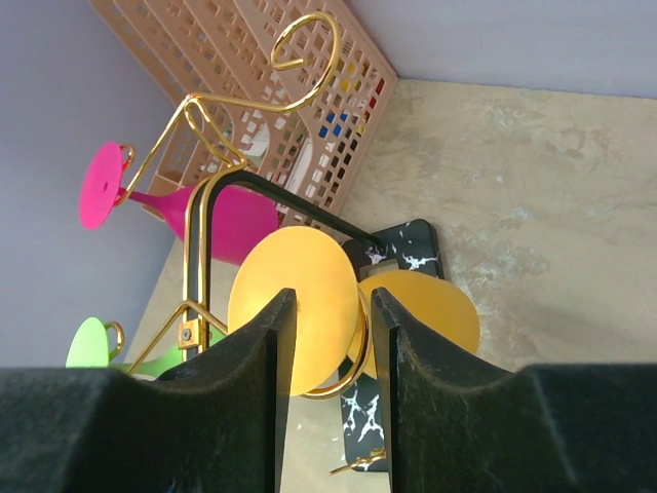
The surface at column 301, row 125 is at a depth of 56.0 centimetres.
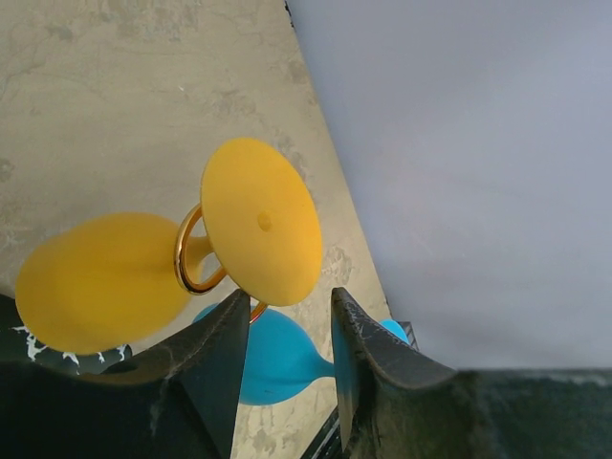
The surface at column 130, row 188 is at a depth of 41.7 centimetres.
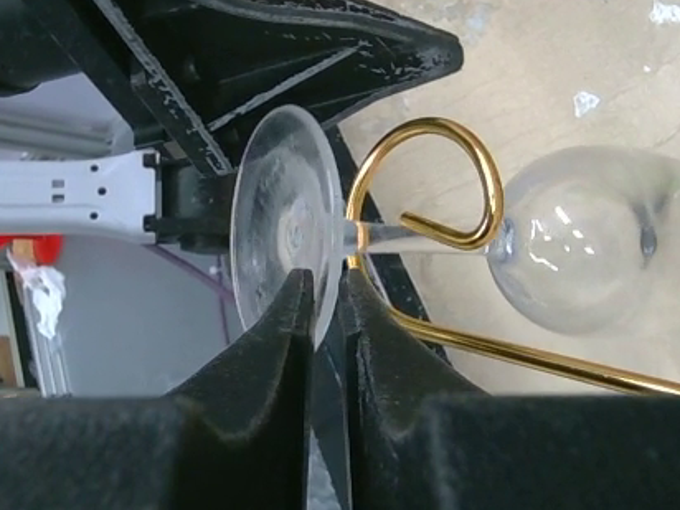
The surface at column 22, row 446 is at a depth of 3.4 centimetres.
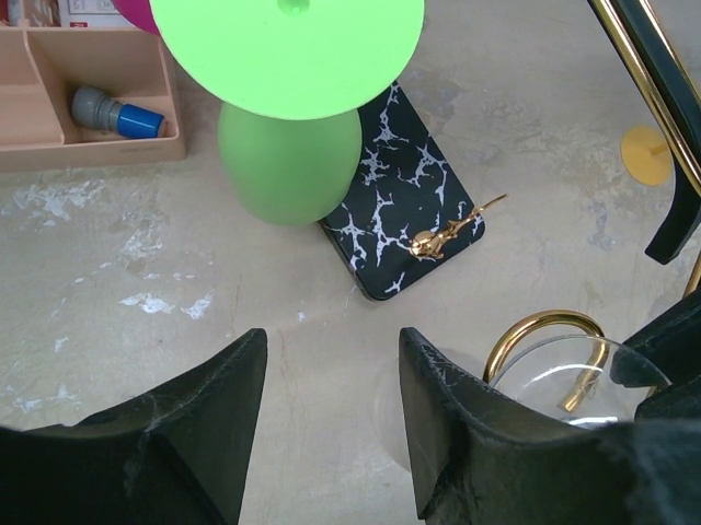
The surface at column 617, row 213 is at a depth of 48.3 centimetres.
